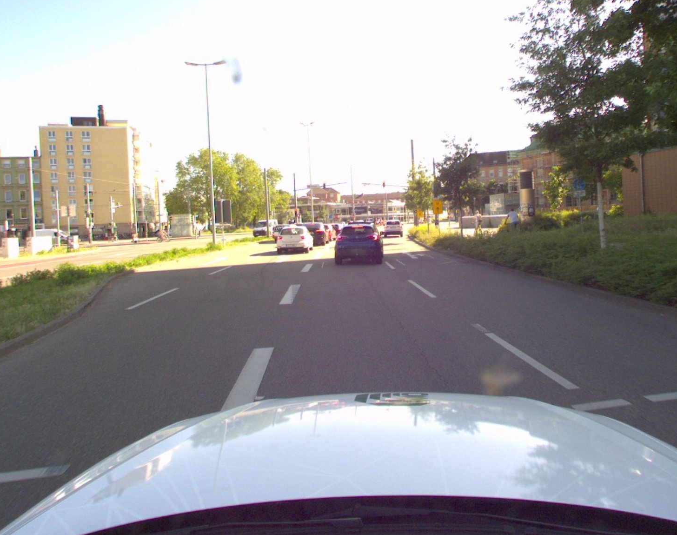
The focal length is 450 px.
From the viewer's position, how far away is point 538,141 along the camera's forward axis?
31.4 ft

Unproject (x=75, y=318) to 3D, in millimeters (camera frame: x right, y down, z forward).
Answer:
(-4441, 820, 8389)

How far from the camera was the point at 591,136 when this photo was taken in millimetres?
9204

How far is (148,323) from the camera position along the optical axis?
26.1 ft

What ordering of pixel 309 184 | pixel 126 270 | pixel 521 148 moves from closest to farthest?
pixel 126 270 → pixel 309 184 → pixel 521 148

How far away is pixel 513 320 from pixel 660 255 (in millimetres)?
2825

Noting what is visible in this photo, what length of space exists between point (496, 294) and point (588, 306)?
198 cm

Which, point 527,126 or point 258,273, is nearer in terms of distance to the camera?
point 527,126

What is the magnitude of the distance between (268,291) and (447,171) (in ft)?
38.4

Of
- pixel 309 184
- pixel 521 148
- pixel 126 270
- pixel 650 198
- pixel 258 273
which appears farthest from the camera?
pixel 521 148

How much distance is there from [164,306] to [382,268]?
25.4 feet

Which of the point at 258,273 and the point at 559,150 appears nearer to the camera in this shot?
the point at 559,150

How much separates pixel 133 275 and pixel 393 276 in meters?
8.54

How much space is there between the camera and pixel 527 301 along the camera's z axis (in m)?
8.11

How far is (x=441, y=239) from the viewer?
23.3 metres

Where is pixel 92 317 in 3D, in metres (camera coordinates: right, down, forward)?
(-4.21, 0.81, 8.48)

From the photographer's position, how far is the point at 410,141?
167 ft

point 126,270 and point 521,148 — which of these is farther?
point 521,148

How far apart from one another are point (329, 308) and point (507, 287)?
13.8 feet

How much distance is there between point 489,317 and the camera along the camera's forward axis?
6956mm

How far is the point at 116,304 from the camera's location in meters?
9.76

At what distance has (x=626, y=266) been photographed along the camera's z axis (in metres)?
7.43

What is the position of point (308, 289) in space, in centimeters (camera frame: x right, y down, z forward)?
(-65, 48, 1076)
